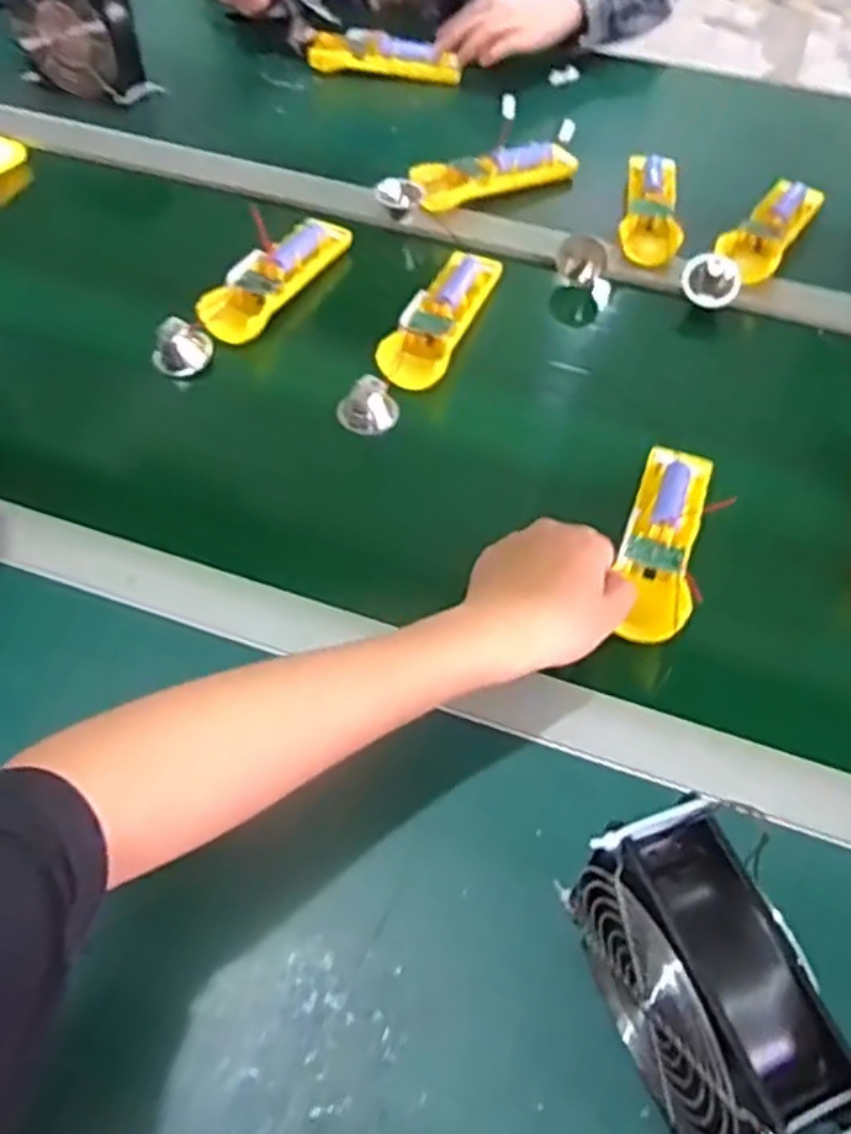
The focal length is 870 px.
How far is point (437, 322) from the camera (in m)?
0.682
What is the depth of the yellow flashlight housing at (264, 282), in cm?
71.8
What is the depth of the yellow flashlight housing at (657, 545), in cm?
55.2
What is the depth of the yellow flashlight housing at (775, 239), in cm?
76.6
